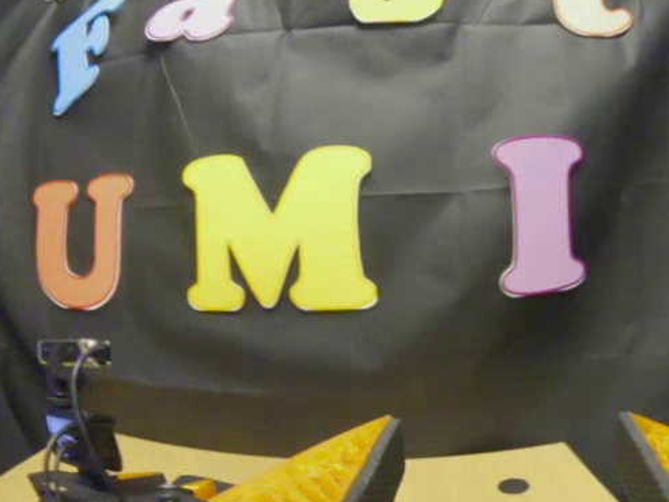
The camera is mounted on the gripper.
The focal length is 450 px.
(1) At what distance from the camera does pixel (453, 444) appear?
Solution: Approximately 75.6 cm
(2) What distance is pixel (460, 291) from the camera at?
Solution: Approximately 73.8 cm
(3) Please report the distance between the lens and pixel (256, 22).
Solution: Approximately 82.8 cm
